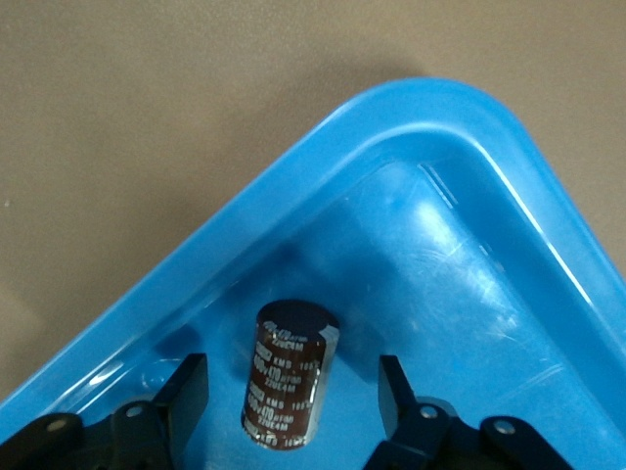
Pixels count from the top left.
- If the gripper stays put, must the tray near (418, 217) move to the right to align with it?
- no
- From the viewpoint of the camera, is the tray near (418, 217) to the right or left of the electrolytic capacitor?
- right
- The tray near (418, 217) won't move. To reach it, does the electrolytic capacitor go up or down in the image?
- up
